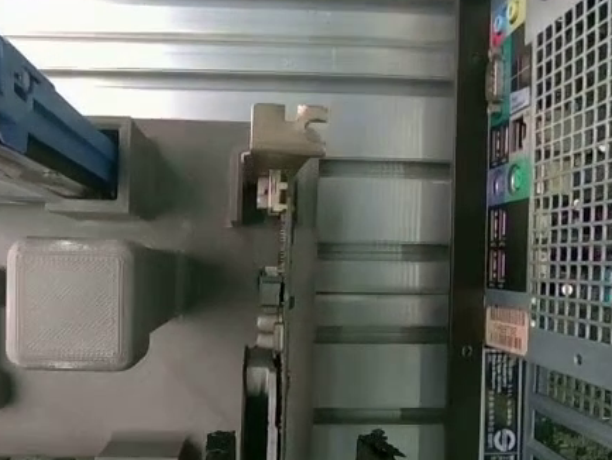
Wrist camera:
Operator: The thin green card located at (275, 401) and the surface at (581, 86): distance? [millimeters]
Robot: It comes to 147 millimeters.
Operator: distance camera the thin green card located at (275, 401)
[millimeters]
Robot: The depth is 181 millimeters.
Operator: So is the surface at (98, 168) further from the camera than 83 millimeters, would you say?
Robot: yes
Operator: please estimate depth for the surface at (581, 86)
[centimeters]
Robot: 19.5 centimeters.
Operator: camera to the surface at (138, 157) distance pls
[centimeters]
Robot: Looks like 23.0 centimeters.
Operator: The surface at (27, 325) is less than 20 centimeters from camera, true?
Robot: yes
